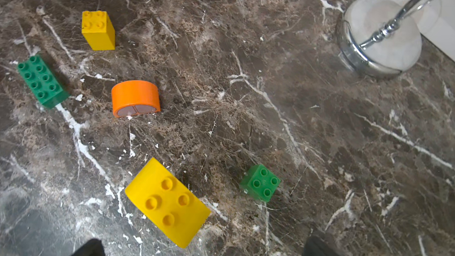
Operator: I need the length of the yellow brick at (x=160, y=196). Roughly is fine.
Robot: Approximately 2 inches.
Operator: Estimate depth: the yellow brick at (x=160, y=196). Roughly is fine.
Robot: I'd say 6 inches.
